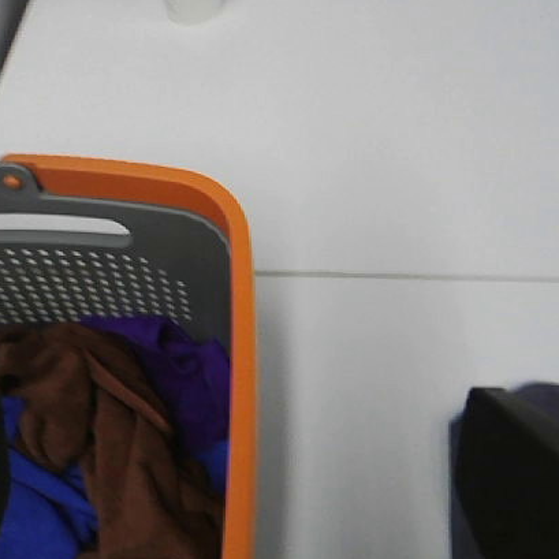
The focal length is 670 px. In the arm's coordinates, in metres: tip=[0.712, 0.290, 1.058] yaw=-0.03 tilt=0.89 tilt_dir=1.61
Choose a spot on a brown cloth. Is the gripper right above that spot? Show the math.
Brown cloth: pixel (94, 413)
Going straight down, the gripper lands at: (252, 544)
Gap right in the image ~ -0.096 m
Gap up in the image ~ 0.088 m
Image right, in the arm's axes = (cos(yaw), sin(yaw)) = (cos(-0.03), sin(-0.03)) = (1.000, -0.030)
Image up, in the arm's axes = (-sin(yaw), cos(yaw)) = (0.030, 1.000)
Move = gap right * image right + gap up * image up = -0.096 * (1.000, -0.030) + 0.088 * (0.030, 1.000) = (-0.093, 0.091) m
New position = tip + move = (0.712, 0.290) + (-0.093, 0.091) = (0.619, 0.381) m
Length of the move = sqrt((-0.093)**2 + 0.091**2) = 0.130 m
Lined up (within 0.02 m)? 0.130 >= 0.02, so no
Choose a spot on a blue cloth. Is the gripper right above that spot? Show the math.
Blue cloth: pixel (49, 520)
Going straight down, the gripper lands at: (252, 544)
Gap right in the image ~ -0.116 m
Gap up in the image ~ 0.030 m
Image right, in the arm's axes = (cos(yaw), sin(yaw)) = (cos(-0.03), sin(-0.03)) = (1.000, -0.030)
Image up, in the arm's axes = (-sin(yaw), cos(yaw)) = (0.030, 1.000)
Move = gap right * image right + gap up * image up = -0.116 * (1.000, -0.030) + 0.030 * (0.030, 1.000) = (-0.115, 0.033) m
New position = tip + move = (0.712, 0.290) + (-0.115, 0.033) = (0.597, 0.323) m
Length of the move = sqrt((-0.115)**2 + 0.033**2) = 0.120 m
Lined up (within 0.02 m)? 0.120 >= 0.02, so no
